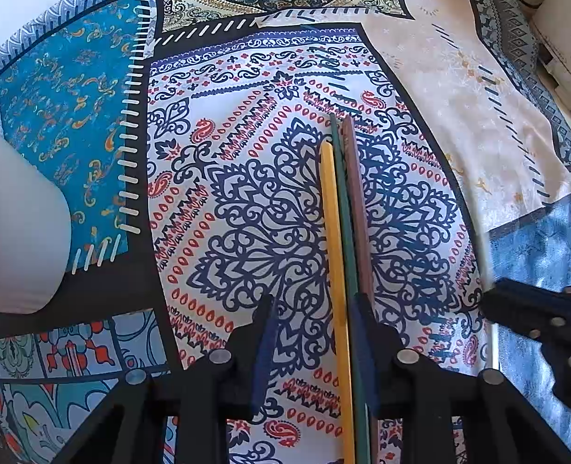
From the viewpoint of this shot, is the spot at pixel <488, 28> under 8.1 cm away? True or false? false
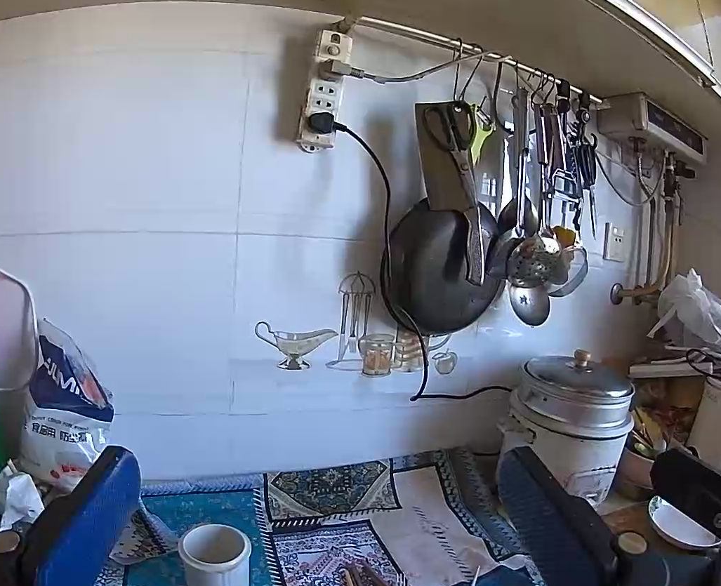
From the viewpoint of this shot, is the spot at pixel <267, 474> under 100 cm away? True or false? true
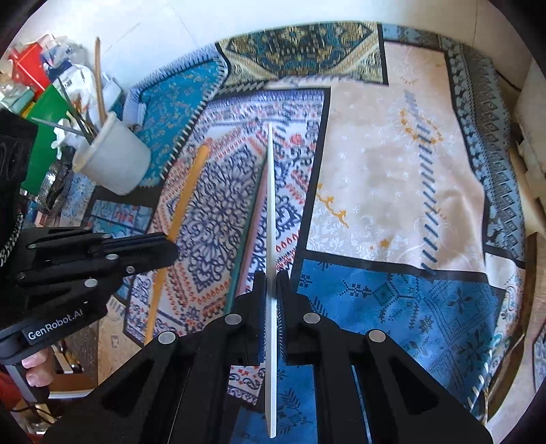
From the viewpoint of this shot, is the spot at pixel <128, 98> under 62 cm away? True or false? true
